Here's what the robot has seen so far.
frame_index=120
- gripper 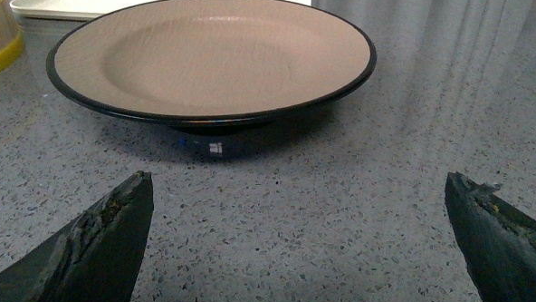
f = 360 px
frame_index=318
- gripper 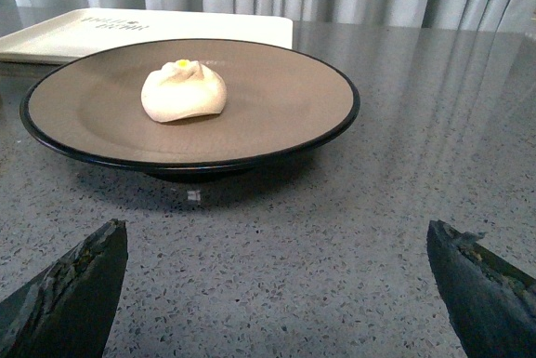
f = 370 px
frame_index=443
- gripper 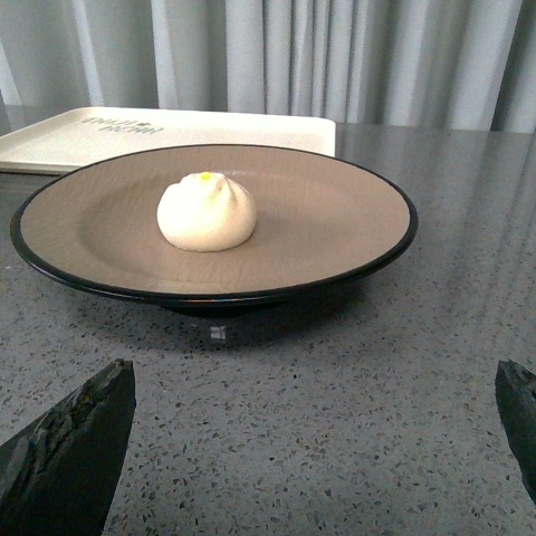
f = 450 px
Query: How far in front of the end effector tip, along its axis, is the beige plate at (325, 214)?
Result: About 20.0 centimetres
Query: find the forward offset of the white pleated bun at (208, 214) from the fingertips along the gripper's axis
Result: About 15.3 centimetres
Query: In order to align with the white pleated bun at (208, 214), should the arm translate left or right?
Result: Left
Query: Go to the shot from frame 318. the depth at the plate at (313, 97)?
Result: About 27.4 centimetres
